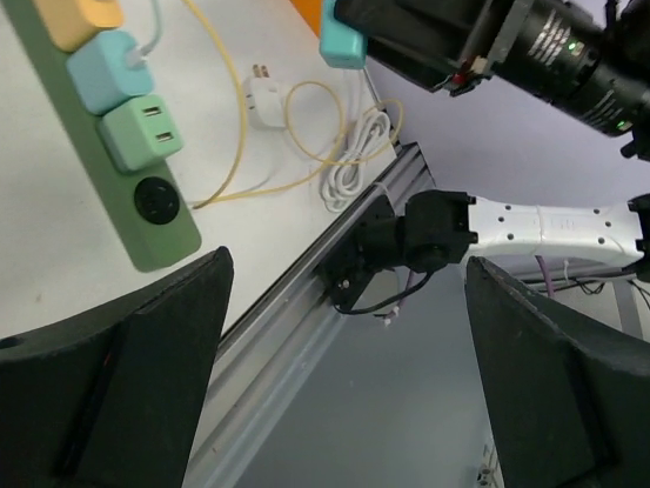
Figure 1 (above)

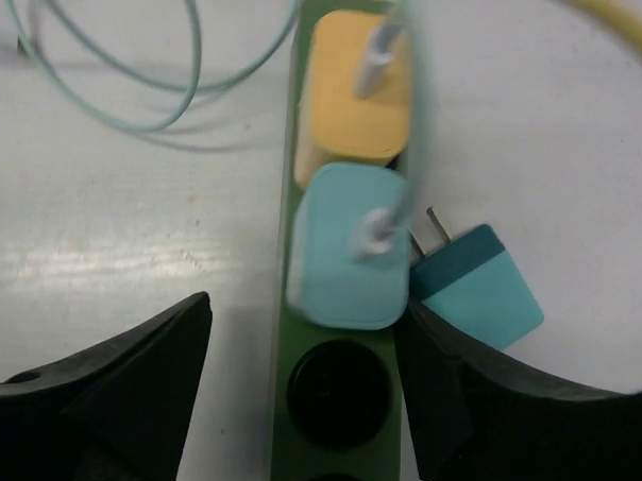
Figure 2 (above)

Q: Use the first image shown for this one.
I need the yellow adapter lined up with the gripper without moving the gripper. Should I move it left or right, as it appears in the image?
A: Right.
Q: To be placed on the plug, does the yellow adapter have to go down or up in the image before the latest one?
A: Down.
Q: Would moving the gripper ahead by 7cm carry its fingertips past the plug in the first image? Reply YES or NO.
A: NO.
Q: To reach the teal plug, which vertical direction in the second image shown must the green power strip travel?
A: Up.
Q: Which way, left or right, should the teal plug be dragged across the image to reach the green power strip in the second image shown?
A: Left.
